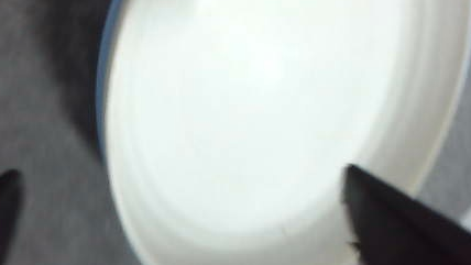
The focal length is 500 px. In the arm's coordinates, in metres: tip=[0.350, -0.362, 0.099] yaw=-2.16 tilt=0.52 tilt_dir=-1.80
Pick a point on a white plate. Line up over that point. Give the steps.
White plate: pixel (287, 43)
Spot straight below the gripper: (109, 120)
Gap right in the picture ≈ 0.090 m
Gap up in the picture ≈ 0.018 m
Picture right, in the arm's axes = (cos(yaw), sin(yaw)) = (cos(-2.16), sin(-2.16)) = (-0.556, -0.831)
Picture up, in the arm's axes = (-sin(yaw), cos(yaw)) = (0.831, -0.556)
Move = gap right * picture right + gap up * picture up = 0.090 * (-0.556, -0.831) + 0.018 * (0.831, -0.556) = (-0.035, -0.085) m
Goal = tip + move = (0.350, -0.362) + (-0.035, -0.085) = (0.315, -0.447) m
Distance to move = sqrt((-0.035)^2 + (-0.085)^2) = 0.092 m
Lined up before the move (within 0.02 m)? 0.092 >= 0.02, so no
